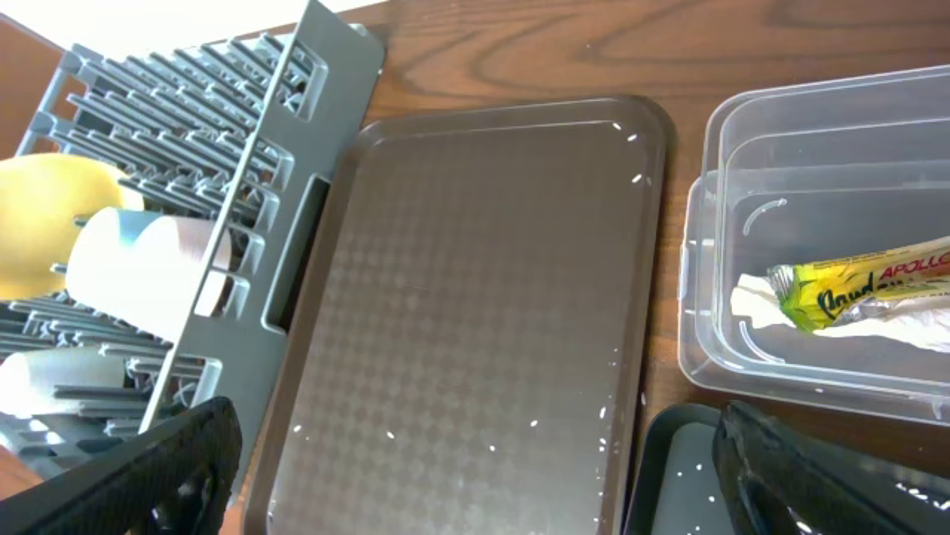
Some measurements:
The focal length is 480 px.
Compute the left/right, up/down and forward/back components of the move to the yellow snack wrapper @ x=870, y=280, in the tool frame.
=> 7.8 inches right, 1.3 inches down, 5.6 inches forward
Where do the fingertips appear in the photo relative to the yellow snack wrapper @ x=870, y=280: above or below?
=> below
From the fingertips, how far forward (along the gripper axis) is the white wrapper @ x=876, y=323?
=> about 5.3 inches
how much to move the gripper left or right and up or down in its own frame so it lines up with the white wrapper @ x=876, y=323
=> 8.0 inches right, 2.1 inches down
